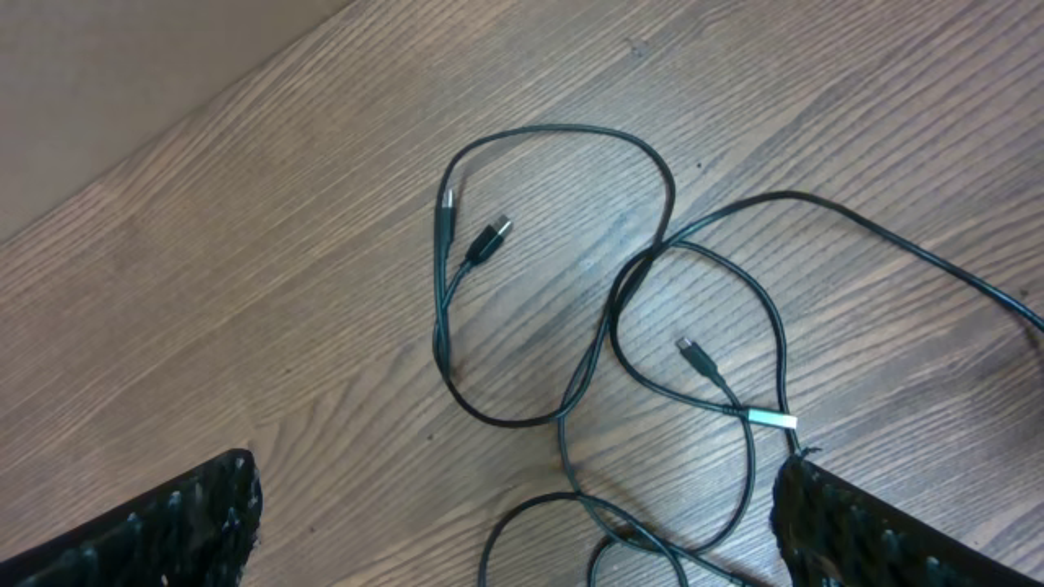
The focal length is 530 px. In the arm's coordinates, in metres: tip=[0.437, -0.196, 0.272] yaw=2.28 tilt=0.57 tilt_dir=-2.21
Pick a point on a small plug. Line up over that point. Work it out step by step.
Small plug: at (486, 243)
Spot straight below the gripper: (576, 381)
Offset right in the picture: about -0.063 m
Offset up in the picture: about 0.095 m
Picture right, in the arm's axes = (cos(yaw), sin(yaw)) = (cos(2.28), sin(2.28)) = (-0.651, 0.759)
Picture up, in the arm's axes = (-sin(yaw), cos(yaw)) = (-0.759, -0.651)
Move = offset right * picture right + offset up * picture up = -0.063 * (-0.651, 0.759) + 0.095 * (-0.759, -0.651) = (-0.031, -0.110) m
Goal = tip + move = (0.437, -0.196) + (-0.031, -0.110) = (0.406, -0.306) m
Distance to move = sqrt((-0.031)^2 + (-0.110)^2) = 0.114 m
Lined up before moving (within 0.02 m)? 0.114 >= 0.02, so no
